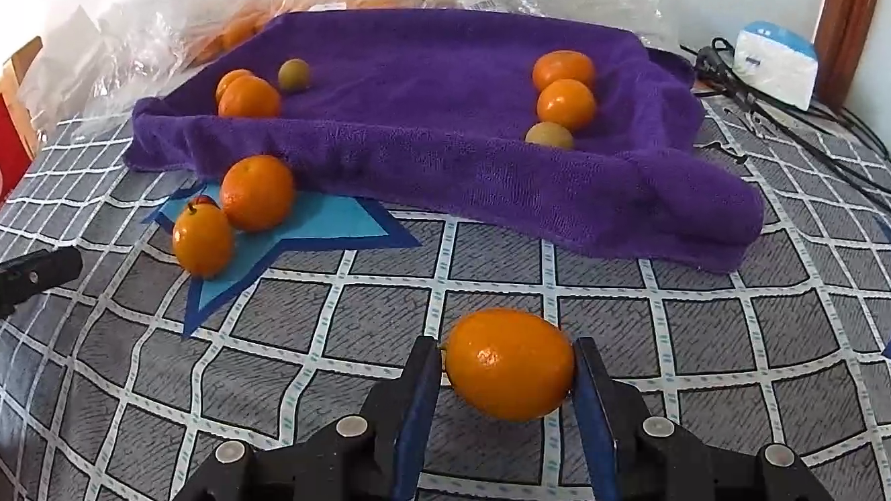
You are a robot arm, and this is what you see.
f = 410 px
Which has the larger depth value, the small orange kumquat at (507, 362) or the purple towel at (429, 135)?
the purple towel
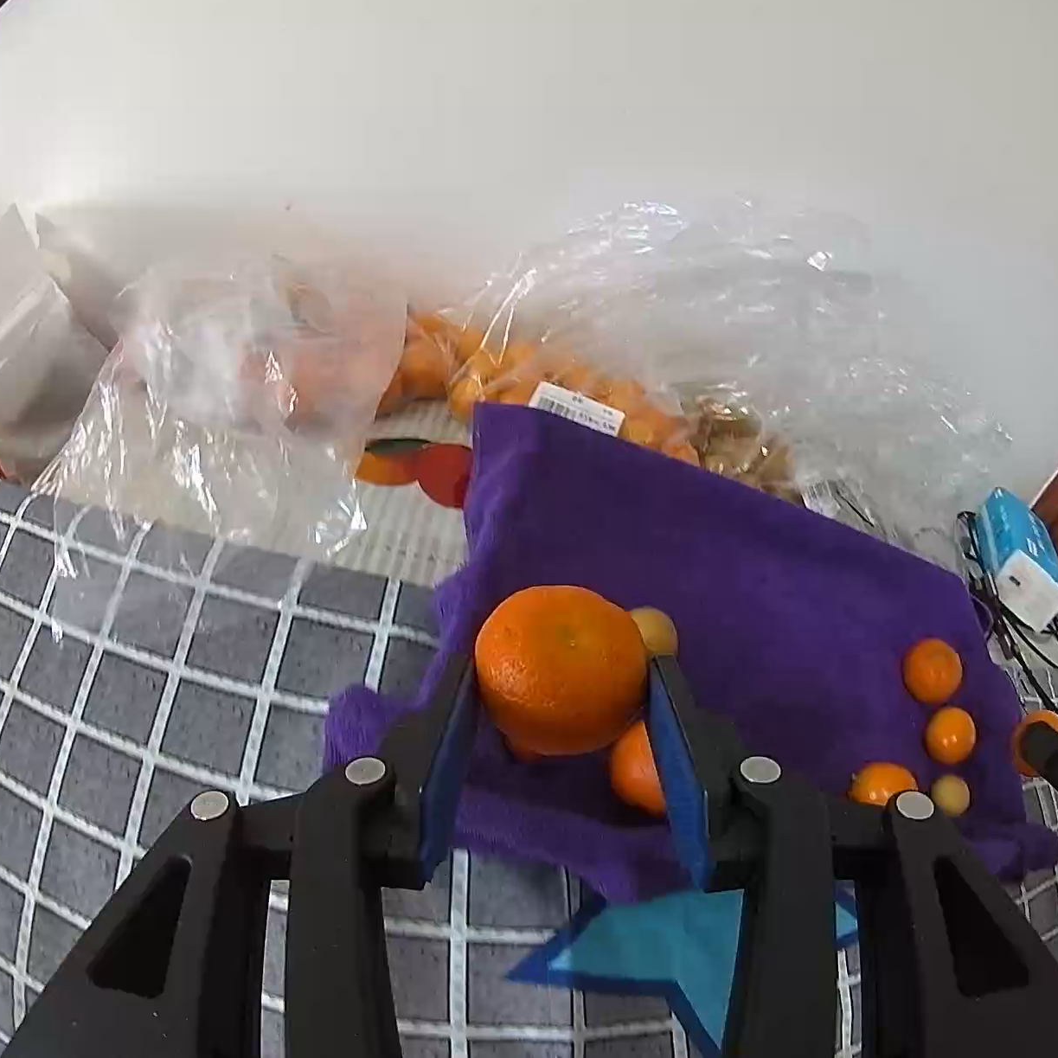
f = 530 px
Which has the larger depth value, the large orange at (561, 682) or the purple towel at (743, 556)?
the purple towel
